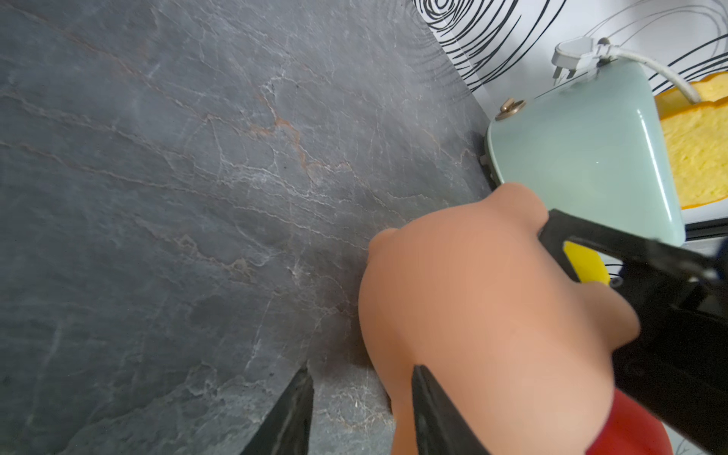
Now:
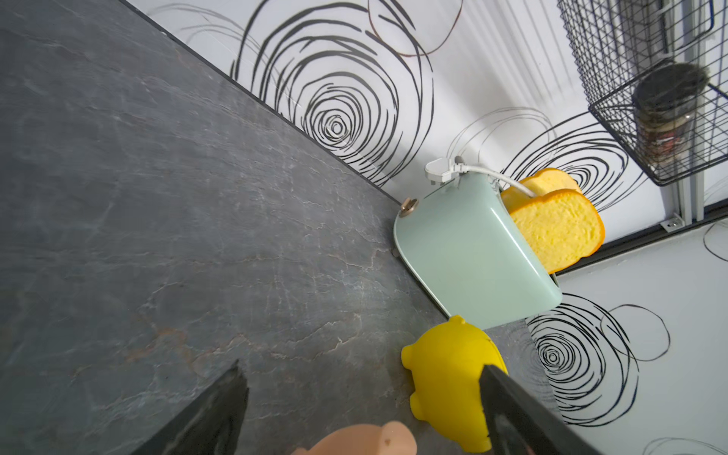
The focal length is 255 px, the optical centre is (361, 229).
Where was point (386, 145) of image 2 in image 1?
[494, 33]
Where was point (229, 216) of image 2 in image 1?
[339, 40]
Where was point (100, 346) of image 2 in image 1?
[227, 104]
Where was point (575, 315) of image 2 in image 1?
hidden
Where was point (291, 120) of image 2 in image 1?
out of view
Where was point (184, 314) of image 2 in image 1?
[299, 115]
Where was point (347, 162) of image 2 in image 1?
[443, 50]
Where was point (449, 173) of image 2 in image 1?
[589, 56]
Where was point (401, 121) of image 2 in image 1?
[523, 1]
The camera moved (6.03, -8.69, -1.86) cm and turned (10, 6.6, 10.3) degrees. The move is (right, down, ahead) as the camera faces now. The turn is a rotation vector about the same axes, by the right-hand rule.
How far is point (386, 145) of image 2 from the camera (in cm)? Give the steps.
Same point in image 1: (494, 33)
Lens distortion: small, but non-square pixels can throw off triangulation
Depth ≈ 46.3 cm
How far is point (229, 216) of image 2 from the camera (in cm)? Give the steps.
Same point in image 1: (339, 40)
Lens distortion: small, but non-square pixels can throw off triangulation
Depth ≈ 24.2 cm
